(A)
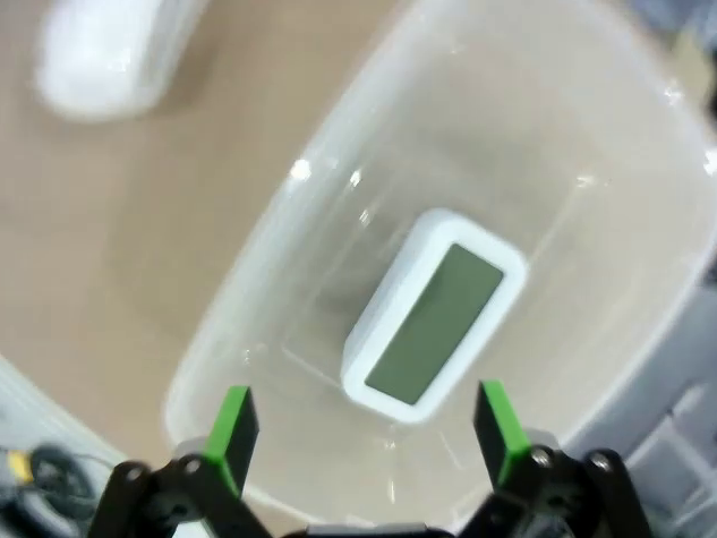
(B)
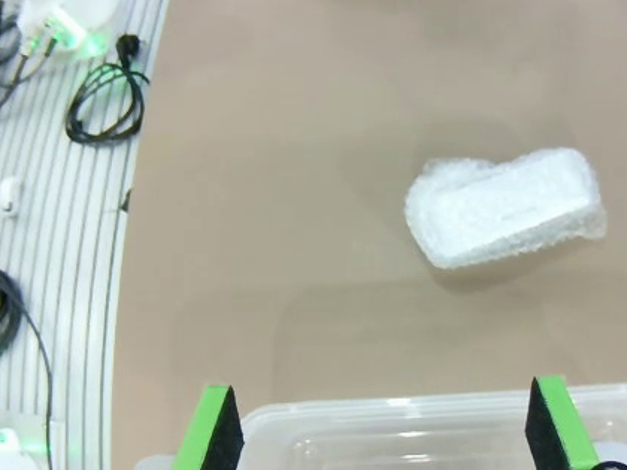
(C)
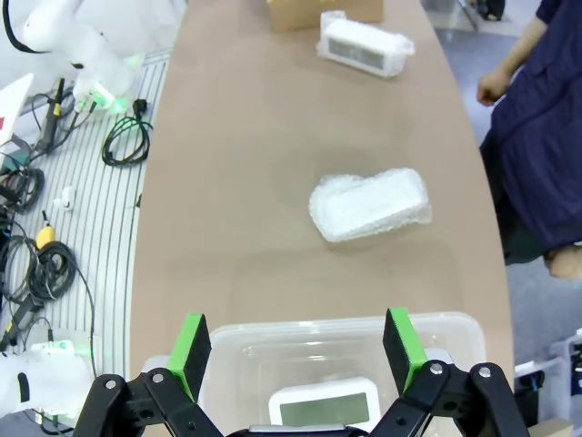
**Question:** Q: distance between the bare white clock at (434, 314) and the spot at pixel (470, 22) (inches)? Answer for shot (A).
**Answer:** 8

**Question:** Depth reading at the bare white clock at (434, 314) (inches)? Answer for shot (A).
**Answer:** 10

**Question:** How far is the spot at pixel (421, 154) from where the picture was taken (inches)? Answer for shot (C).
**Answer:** 20

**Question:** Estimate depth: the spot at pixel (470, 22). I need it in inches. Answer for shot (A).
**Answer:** 9

